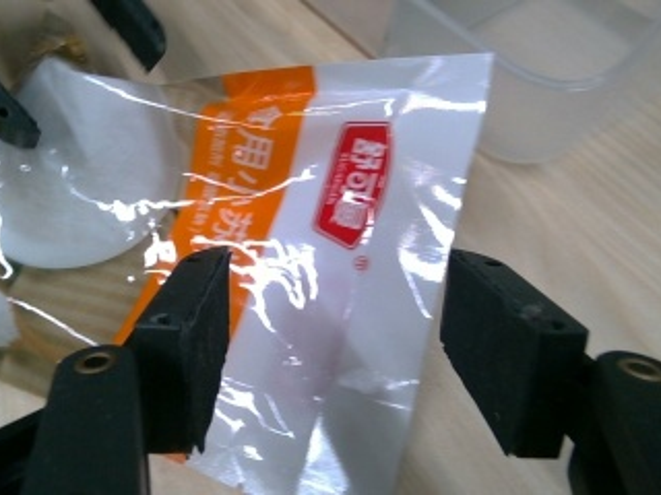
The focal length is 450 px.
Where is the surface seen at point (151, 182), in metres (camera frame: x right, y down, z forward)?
(-0.068, -0.025, 0.167)

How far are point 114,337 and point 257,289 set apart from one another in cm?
5.1

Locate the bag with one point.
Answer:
(341, 238)

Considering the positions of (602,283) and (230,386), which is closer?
(230,386)

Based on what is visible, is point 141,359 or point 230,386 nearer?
point 141,359

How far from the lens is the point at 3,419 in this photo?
14.6cm

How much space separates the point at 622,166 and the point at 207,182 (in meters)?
0.166

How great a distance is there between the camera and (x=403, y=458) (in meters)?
0.140

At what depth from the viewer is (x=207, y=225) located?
6.36 inches

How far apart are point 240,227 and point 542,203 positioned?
11.8 cm

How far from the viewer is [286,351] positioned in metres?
0.145

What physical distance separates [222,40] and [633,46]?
0.661 feet

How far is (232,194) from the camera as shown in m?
0.162

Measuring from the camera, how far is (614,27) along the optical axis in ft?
0.752

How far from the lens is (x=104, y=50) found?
237 mm

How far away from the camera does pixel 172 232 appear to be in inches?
6.40

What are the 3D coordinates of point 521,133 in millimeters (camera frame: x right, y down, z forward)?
(69, -42, 169)

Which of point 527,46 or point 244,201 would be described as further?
point 527,46
